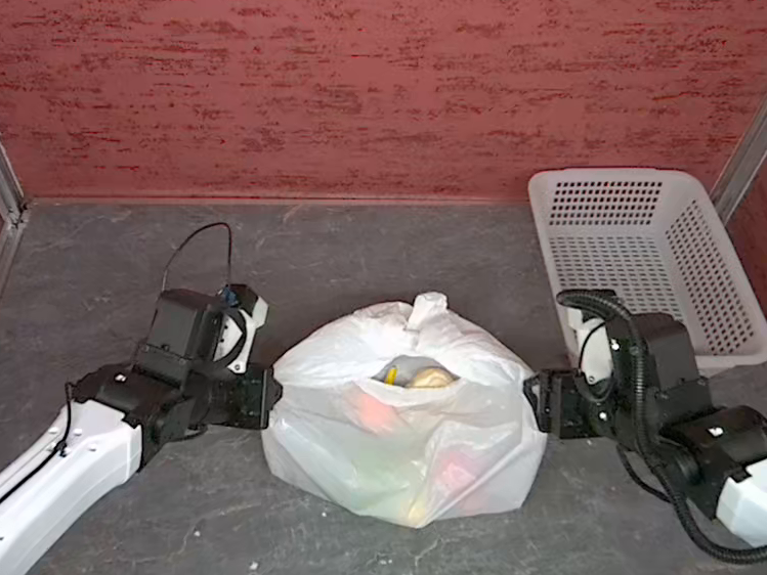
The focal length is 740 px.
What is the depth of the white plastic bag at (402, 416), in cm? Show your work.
Edges: (372, 306), (431, 525)
Physical span ≈ 26.5 cm
Apparent span = √((431 - 372)² + (525 - 306)²) = 227 px
Depth = focal length × physical span / apparent span = 740 × 26.5 / 227 = 86.4 cm
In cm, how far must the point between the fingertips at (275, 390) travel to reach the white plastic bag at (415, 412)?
18.9
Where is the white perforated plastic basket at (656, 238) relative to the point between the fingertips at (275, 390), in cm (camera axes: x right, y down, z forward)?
58.2, -19.1, 32.8
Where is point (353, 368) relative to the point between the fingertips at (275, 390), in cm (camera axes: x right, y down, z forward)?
9.0, -2.4, 1.0
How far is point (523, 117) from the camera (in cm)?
113.7
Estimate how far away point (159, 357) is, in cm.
65.7
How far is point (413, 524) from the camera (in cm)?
86.7
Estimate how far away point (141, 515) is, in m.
0.90
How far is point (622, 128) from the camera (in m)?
1.16
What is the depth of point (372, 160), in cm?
118.8
